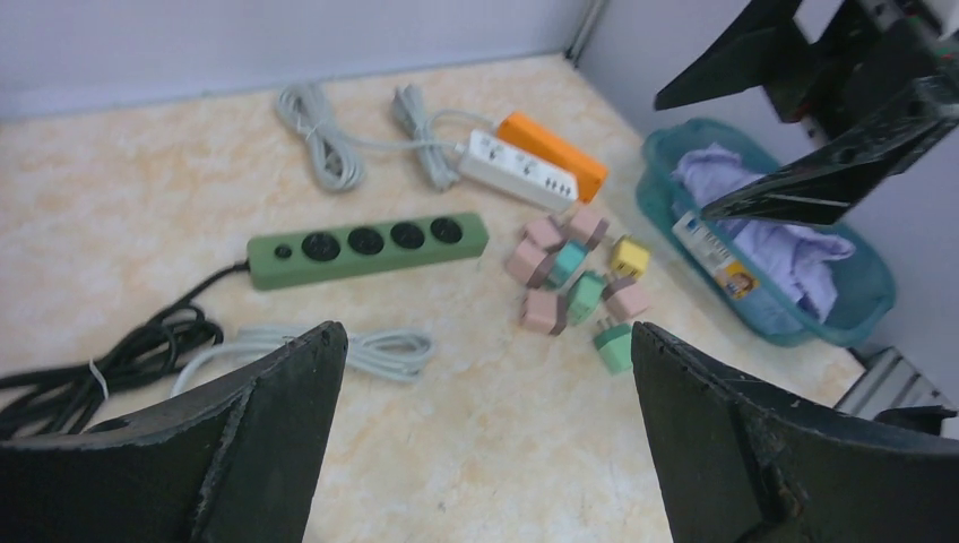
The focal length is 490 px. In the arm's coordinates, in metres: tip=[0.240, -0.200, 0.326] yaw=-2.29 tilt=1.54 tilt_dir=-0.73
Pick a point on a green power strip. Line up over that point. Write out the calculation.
Green power strip: pixel (325, 255)
Spot straight below the gripper: (381, 531)
Offset right in the image ≈ -0.091 m
Offset up in the image ≈ 0.231 m
Image right, in the arm's axes = (cos(yaw), sin(yaw)) = (cos(-2.29), sin(-2.29)) = (-0.659, -0.752)
Image up, in the arm's axes = (-sin(yaw), cos(yaw)) = (0.752, -0.659)
Move = offset right × image right + offset up × image up = -0.091 × (-0.659, -0.752) + 0.231 × (0.752, -0.659) = (0.234, -0.084) m
Target = tip + move = (0.240, -0.200) + (0.234, -0.084) = (0.474, -0.284) m
Distance to move = √(0.234² + (-0.084)²) = 0.249 m
Lined up before moving (within 0.02 m)? 0.249 ≥ 0.02, so no
